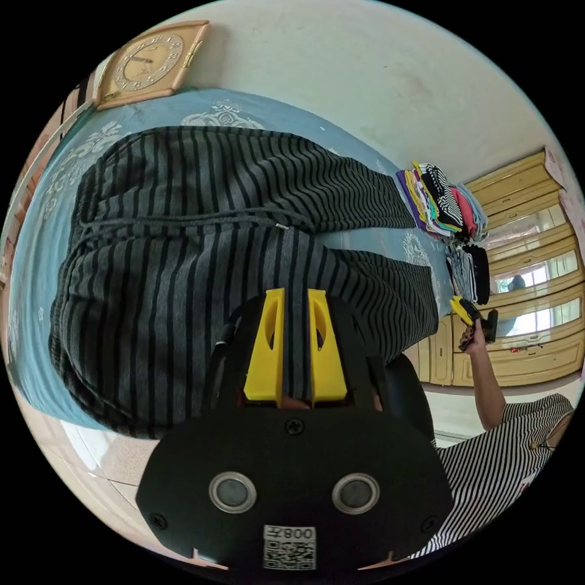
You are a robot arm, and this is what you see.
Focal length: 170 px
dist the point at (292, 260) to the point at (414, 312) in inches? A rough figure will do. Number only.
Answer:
22
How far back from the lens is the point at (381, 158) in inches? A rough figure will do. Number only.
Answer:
32
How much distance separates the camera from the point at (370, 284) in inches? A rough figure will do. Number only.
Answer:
17
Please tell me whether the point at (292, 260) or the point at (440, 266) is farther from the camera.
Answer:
point at (440, 266)
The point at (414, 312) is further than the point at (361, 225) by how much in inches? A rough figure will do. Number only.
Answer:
3
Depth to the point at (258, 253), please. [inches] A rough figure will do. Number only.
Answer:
12
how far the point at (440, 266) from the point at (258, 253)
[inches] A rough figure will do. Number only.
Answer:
50
